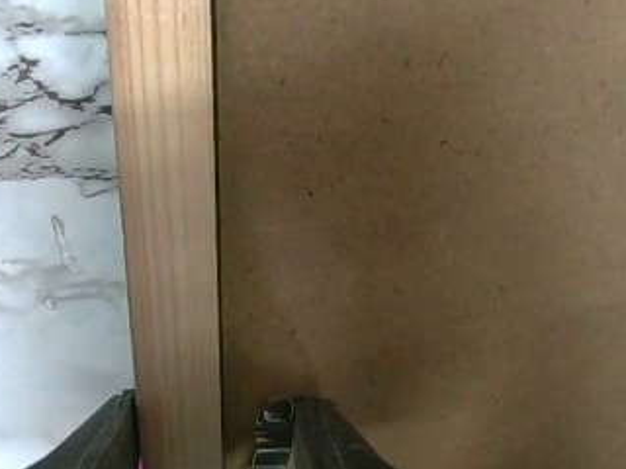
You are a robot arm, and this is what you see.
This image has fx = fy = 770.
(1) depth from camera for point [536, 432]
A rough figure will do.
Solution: approximately 16 centimeters
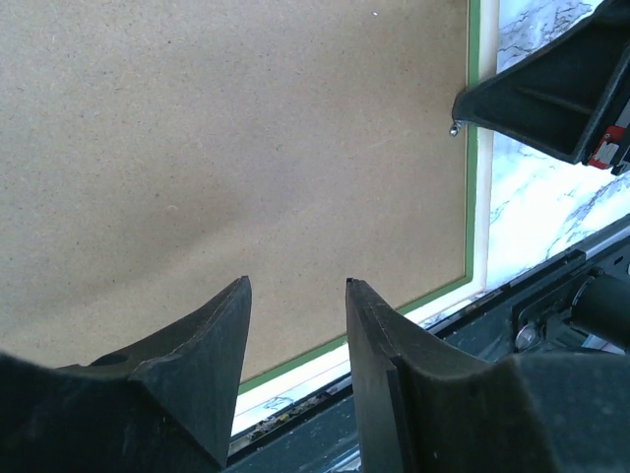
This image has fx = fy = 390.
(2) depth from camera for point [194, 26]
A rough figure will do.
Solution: approximately 17 centimeters
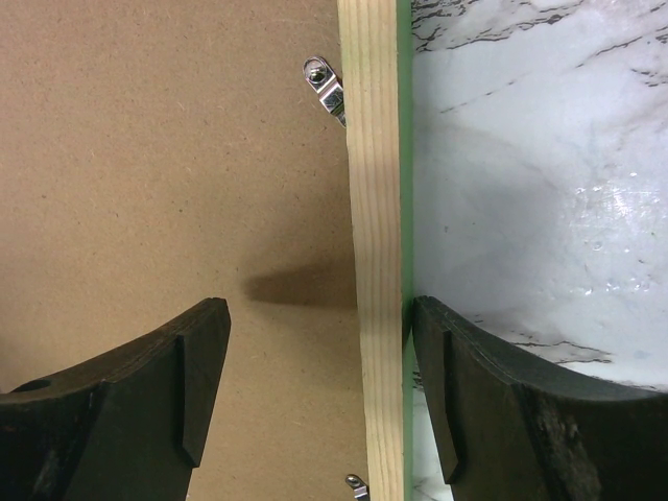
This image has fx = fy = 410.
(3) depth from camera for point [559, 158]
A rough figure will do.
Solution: approximately 12 centimeters
